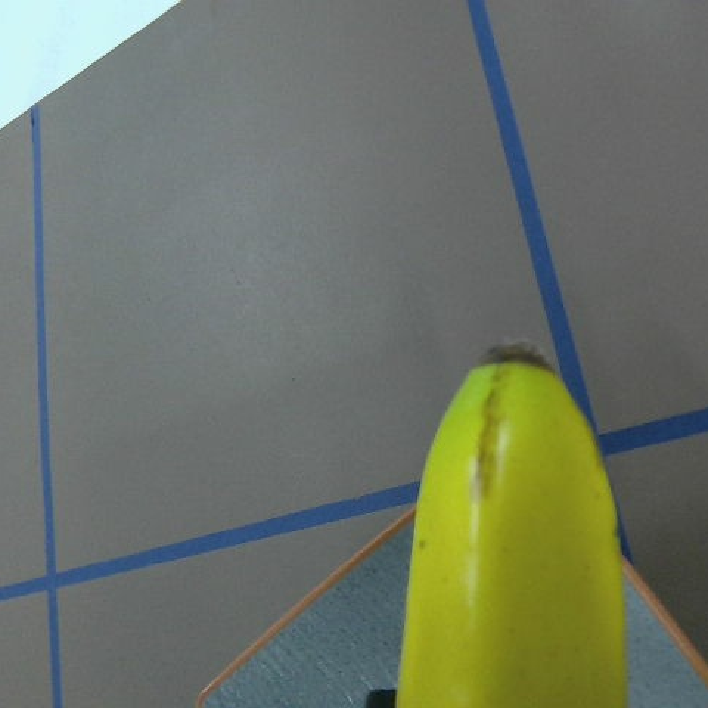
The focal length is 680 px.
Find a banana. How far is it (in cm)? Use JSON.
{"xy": [515, 605], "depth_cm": 11.3}
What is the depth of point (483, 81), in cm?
38.4
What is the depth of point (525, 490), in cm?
12.0
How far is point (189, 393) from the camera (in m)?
0.453
